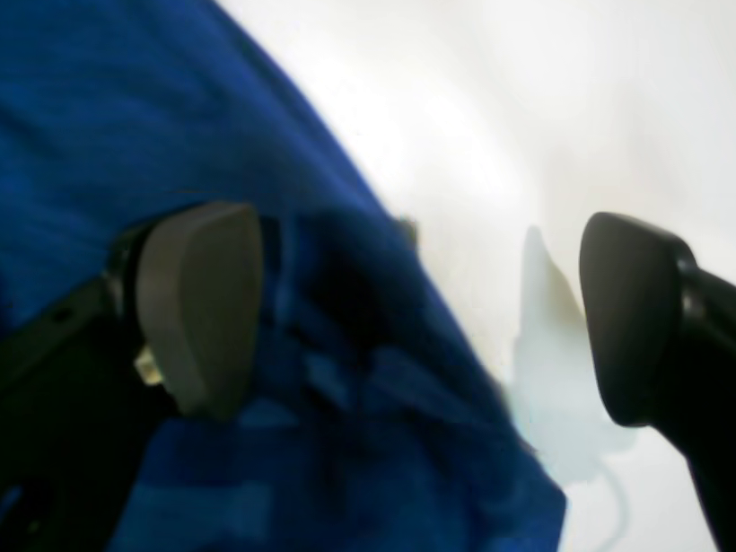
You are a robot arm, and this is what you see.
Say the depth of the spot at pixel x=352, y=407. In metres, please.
Approximately 0.126 metres.
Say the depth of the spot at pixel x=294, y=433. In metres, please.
Approximately 0.128 metres.
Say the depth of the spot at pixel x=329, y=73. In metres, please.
Approximately 0.132 metres.
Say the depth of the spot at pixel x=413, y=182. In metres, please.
Approximately 0.138 metres.
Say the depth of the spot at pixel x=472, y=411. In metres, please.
Approximately 0.128 metres.
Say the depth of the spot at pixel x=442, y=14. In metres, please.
Approximately 0.130 metres.
